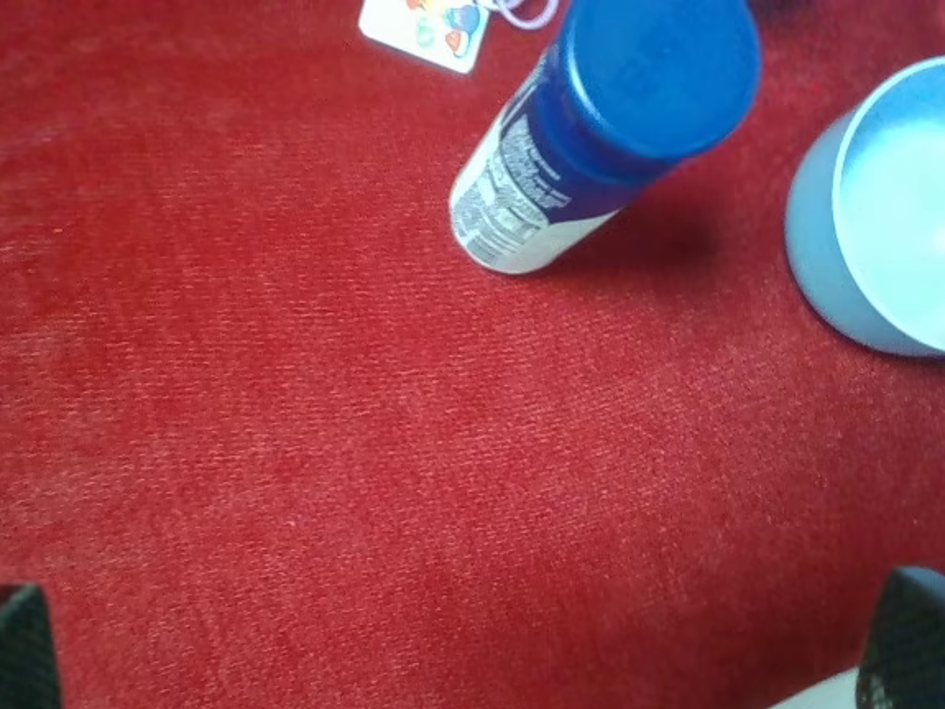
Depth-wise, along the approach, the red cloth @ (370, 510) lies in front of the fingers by 247 millimeters.
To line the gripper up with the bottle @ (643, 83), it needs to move 48 millimeters right.
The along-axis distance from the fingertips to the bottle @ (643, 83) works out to 145 millimeters.
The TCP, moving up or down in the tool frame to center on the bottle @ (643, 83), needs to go 52 millimeters up.
